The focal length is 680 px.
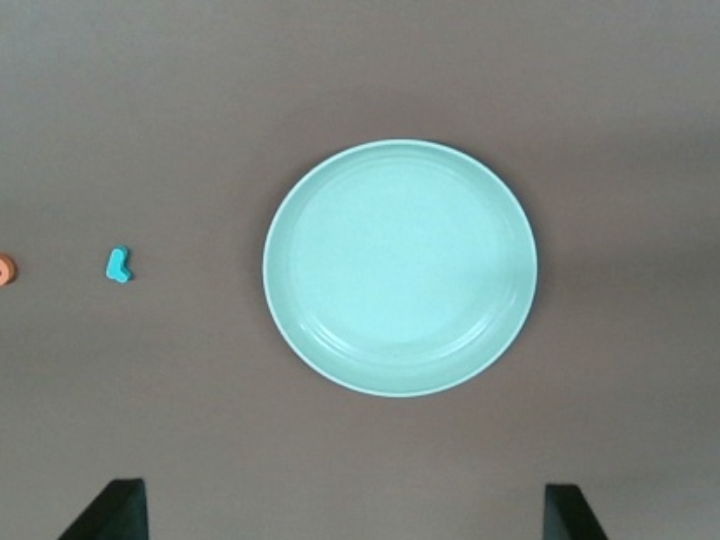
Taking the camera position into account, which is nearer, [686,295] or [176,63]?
[176,63]

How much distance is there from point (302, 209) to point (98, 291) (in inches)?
6.93

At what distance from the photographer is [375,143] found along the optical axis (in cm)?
45.6

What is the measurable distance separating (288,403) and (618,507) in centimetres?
30.0

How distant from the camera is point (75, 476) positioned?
59.1 centimetres

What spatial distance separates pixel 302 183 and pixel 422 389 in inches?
7.24

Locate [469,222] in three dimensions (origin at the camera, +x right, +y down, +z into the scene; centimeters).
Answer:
(8.1, -3.6, 49.5)

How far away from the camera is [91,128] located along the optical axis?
1.602 ft

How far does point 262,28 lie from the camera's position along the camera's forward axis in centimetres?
45.9

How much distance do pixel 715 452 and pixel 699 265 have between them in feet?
0.563

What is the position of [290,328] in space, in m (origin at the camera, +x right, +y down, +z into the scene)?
(-0.052, 0.043, 0.512)

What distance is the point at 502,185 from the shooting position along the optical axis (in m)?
0.463

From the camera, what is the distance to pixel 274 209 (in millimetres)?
502

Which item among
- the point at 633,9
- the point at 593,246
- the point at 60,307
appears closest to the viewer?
the point at 633,9

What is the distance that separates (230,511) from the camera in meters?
0.596

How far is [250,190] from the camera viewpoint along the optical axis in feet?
1.635

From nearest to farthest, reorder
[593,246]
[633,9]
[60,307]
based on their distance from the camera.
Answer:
[633,9], [593,246], [60,307]

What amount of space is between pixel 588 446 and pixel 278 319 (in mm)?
281

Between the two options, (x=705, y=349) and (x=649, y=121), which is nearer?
(x=649, y=121)

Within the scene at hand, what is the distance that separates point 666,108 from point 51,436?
55.1cm

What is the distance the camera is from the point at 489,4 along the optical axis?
446 millimetres

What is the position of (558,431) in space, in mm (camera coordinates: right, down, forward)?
(165, 134, 555)

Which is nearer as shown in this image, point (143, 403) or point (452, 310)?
point (452, 310)
